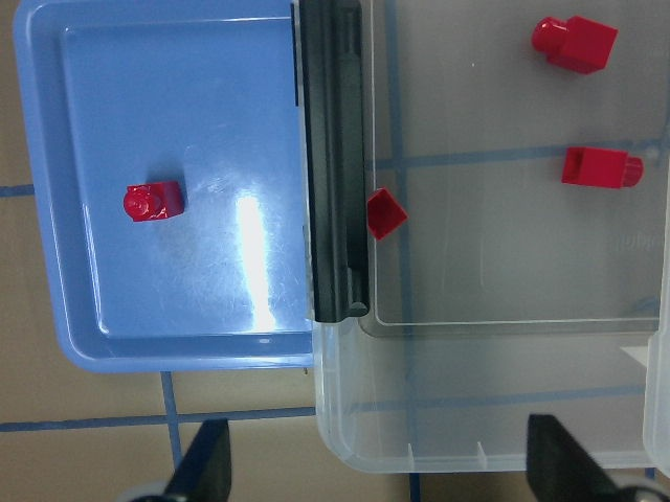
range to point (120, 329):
463 mm
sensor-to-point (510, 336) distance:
456 mm
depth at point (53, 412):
483 mm
